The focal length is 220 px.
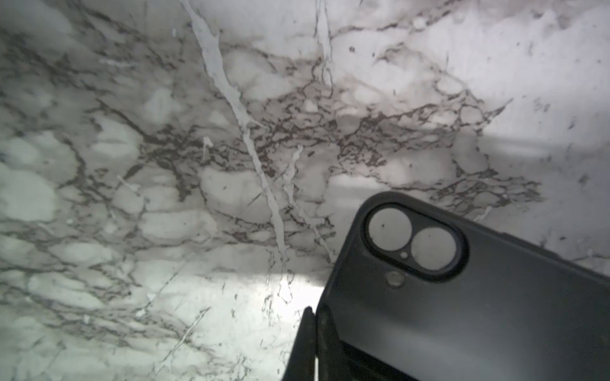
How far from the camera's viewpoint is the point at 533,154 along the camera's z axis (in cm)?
11.4

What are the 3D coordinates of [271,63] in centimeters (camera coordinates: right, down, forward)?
(-1.4, -5.1, 9.6)

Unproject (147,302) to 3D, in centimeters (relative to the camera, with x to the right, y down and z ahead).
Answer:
(-7.8, 5.2, 10.9)

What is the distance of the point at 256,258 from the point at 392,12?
124mm

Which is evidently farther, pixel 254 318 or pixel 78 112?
pixel 254 318

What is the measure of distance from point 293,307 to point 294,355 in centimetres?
5.0

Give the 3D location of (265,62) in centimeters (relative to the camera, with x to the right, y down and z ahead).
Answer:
(-1.7, -5.2, 9.6)

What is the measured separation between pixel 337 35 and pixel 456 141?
7.6 cm

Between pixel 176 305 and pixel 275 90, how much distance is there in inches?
4.33

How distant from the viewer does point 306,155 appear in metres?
0.104

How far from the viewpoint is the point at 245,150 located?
0.101 m

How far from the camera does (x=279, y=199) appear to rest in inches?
4.19

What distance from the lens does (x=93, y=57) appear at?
0.091 m

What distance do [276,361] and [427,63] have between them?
6.51 inches

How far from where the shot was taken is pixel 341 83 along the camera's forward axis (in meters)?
0.100

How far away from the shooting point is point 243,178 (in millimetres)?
103

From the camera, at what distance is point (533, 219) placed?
0.121 m

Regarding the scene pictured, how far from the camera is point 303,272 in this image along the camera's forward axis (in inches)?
4.48

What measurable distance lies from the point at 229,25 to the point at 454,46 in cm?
10.2

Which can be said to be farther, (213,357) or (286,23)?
(213,357)
